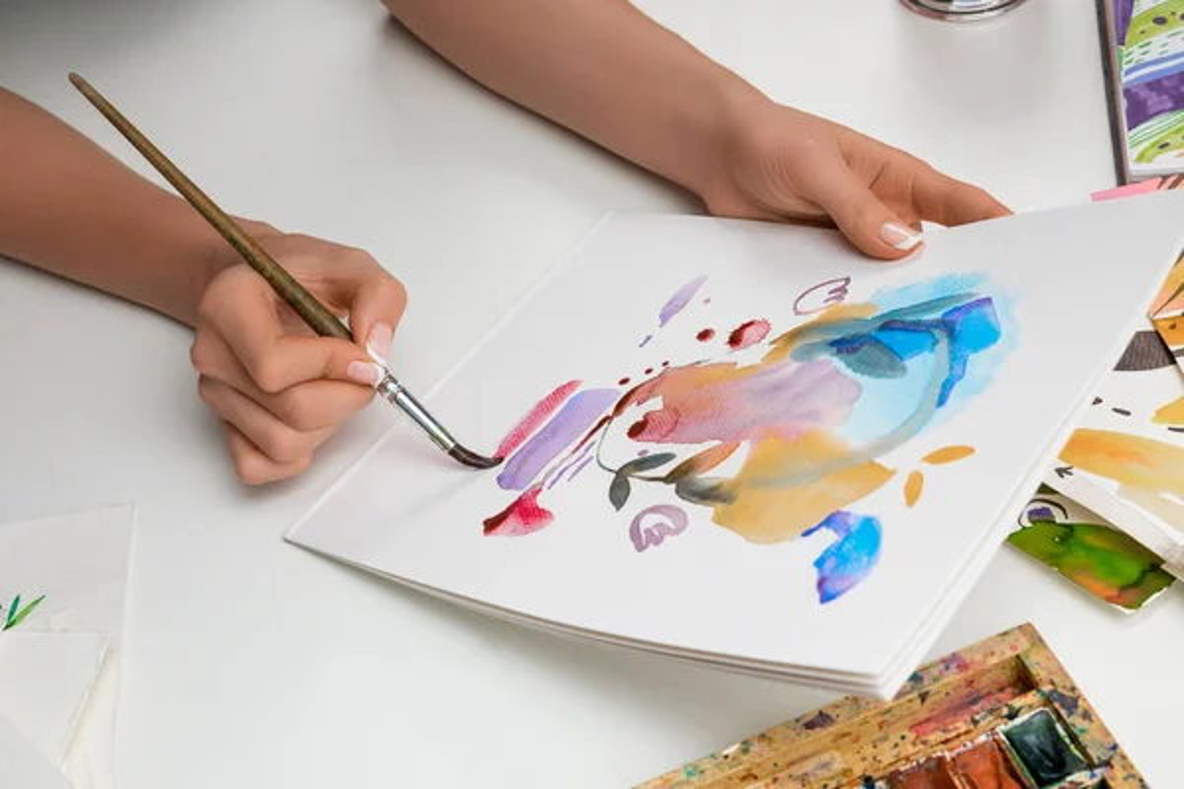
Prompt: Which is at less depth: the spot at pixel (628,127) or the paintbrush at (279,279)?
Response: paintbrush at (279,279)

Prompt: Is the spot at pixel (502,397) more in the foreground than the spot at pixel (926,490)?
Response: no

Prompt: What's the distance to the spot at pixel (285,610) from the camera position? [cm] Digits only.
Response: 64

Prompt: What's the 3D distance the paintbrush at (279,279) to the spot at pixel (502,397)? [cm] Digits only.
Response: 9

